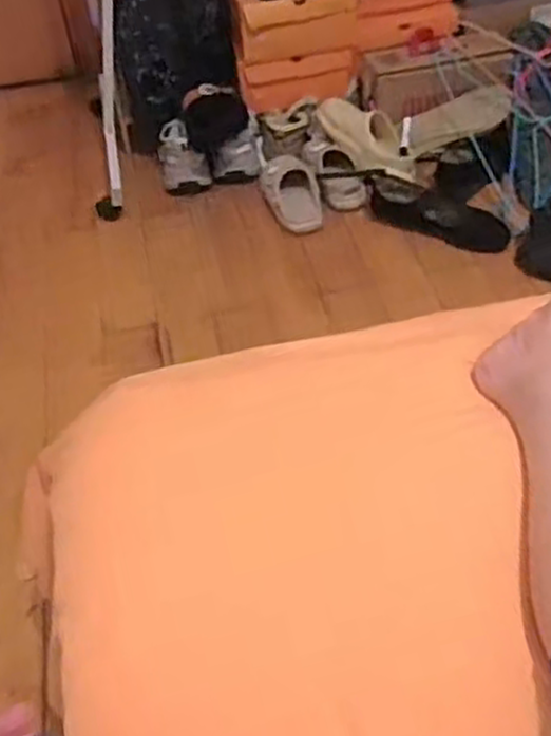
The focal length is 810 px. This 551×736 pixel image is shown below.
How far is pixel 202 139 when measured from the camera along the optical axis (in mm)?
1496

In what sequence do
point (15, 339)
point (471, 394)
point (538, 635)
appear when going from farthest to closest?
point (15, 339) > point (471, 394) > point (538, 635)

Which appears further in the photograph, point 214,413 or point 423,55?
point 423,55

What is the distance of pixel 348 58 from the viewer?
1557 millimetres

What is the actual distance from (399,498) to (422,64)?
1035 millimetres

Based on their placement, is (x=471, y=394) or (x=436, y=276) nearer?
(x=471, y=394)

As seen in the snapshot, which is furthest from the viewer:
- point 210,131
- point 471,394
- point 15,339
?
point 210,131

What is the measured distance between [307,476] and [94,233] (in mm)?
865

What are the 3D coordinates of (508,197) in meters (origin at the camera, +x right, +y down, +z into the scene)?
(0.404, -0.296, 1.411)

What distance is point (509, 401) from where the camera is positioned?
76.1cm

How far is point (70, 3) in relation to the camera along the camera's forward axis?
1736 millimetres

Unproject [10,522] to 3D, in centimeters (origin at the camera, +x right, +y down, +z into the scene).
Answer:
(-35.4, 20.5, 108.2)

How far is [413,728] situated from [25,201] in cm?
132.9

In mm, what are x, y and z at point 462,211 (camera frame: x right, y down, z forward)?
(324, -272, 1406)

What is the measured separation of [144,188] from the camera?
59.27 inches

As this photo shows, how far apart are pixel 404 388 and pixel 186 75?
38.18 inches

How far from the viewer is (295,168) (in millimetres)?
1450

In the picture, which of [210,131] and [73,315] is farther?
[210,131]

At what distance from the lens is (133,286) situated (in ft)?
4.479

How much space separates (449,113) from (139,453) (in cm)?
101.6

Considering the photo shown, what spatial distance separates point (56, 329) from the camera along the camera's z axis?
4.243 ft

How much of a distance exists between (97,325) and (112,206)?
266 millimetres

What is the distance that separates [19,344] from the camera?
4.203 feet
